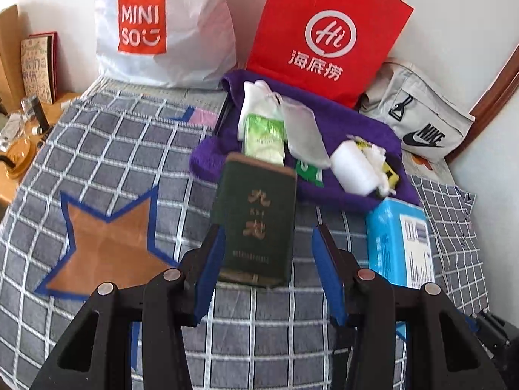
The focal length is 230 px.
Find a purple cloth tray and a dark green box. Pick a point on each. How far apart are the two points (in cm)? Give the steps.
Purple cloth tray: pixel (370, 128), depth ≈ 43.7 cm
Dark green box: pixel (257, 219), depth ≈ 20.4 cm
Difference in the image plane ≈ 25.5 cm
Depth difference = 43.7 − 20.4 = 23.3 cm
Distance = √(difference in the image plane² + depth difference²) = √(25.5² + 23.3²) = 34.5 cm
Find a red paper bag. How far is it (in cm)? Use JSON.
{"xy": [329, 22], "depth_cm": 30.5}
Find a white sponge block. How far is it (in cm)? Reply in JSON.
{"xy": [352, 168], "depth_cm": 32.2}
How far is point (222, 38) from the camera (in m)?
0.31
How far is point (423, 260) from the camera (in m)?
0.24
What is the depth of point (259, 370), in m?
0.17
